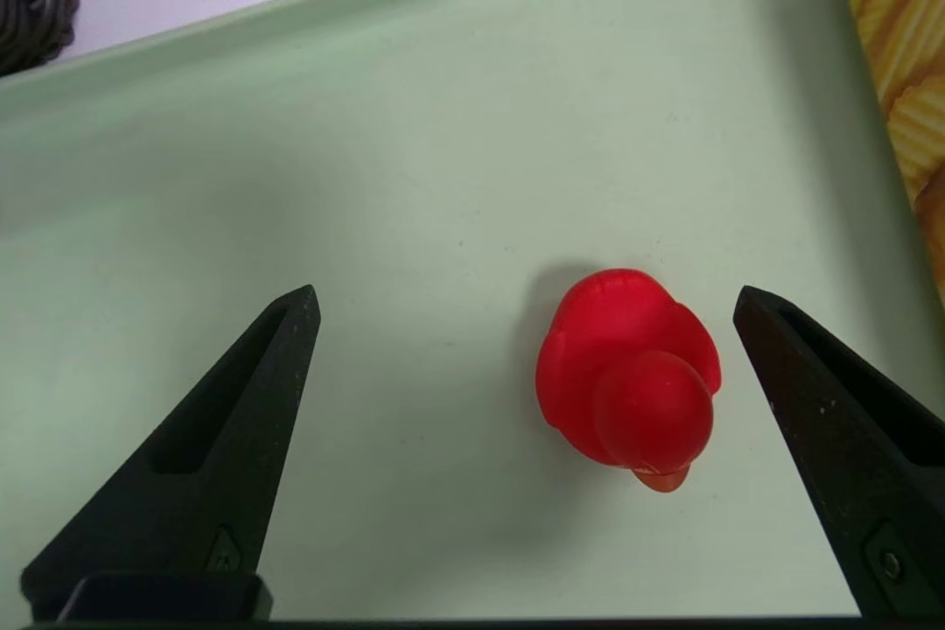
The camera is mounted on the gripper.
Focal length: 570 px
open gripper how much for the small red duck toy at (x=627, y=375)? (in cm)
4.3 cm.

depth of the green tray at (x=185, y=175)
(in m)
0.172 m.

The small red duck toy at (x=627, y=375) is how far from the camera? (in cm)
12.5 cm.

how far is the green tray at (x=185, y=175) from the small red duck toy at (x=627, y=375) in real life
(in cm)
14.4 cm.

